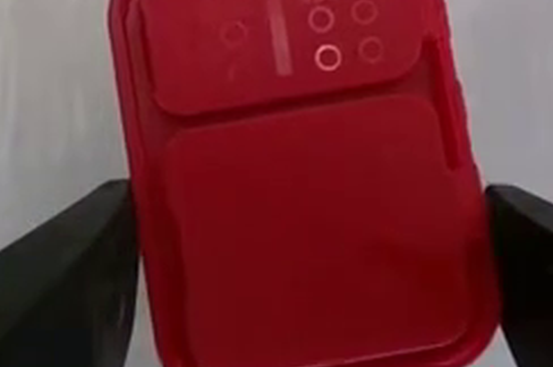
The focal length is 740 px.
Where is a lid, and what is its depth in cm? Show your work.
Pixel: (313, 220)
Opposite edges: (134, 188), (465, 131)
Span in pixels = √((465 - 134)² + (188 - 131)²) = 336 px
Physical span ≈ 4.5 cm
Distance from the camera = focal length × physical span / span in pixels = 740 × 4.5 / 336 = 9.9 cm
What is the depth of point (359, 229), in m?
0.096
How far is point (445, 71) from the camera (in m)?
0.099
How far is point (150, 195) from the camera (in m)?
0.100
